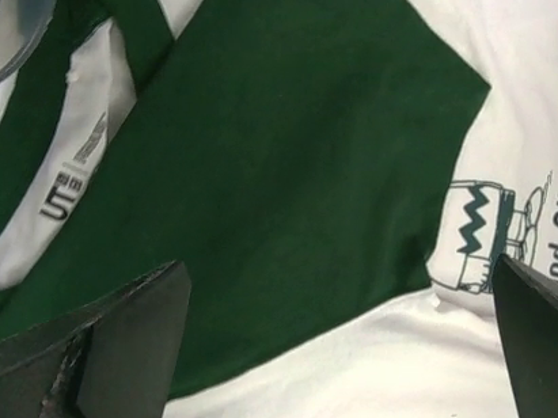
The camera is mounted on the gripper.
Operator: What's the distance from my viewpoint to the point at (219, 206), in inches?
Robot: around 11 in
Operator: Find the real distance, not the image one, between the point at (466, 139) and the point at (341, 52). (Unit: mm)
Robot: around 115 mm
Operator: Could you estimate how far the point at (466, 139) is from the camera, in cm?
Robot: around 35 cm
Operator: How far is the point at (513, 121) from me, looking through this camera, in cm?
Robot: around 37 cm
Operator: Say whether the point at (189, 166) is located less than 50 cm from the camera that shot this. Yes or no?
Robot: yes
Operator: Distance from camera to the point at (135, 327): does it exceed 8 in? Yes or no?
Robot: no
